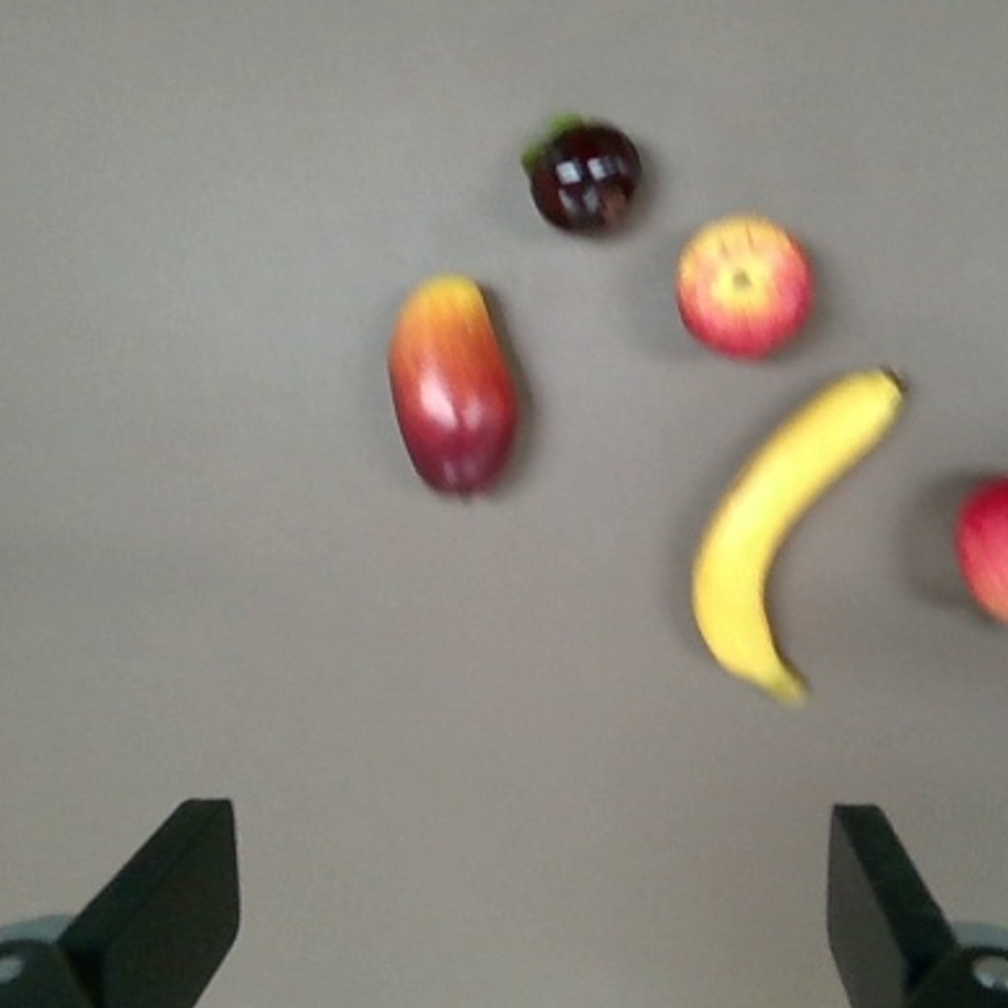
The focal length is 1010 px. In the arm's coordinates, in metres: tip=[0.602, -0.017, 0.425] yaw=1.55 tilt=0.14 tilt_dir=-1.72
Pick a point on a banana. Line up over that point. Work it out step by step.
Banana: pixel (780, 526)
Spot straight below the gripper: (679, 530)
Error right in the picture ≈ 0.057 m
Error up in the picture ≈ 0.006 m
Picture right, in the arm's axes = (cos(yaw), sin(yaw)) = (cos(1.55), sin(1.55)) = (0.021, 1.000)
Picture up, in the arm's axes = (-sin(yaw), cos(yaw)) = (-1.000, 0.021)
Move = error right × picture right + error up × picture up = 0.057 × (0.021, 1.000) + 0.006 × (-1.000, 0.021) = (-0.005, 0.057) m
Target = tip + move = (0.602, -0.017) + (-0.005, 0.057) = (0.597, 0.040) m
Length of the move = √((-0.005)² + 0.057²) = 0.057 m
Lined up before moving (within 0.02 m)? 0.057 ≥ 0.02, so no
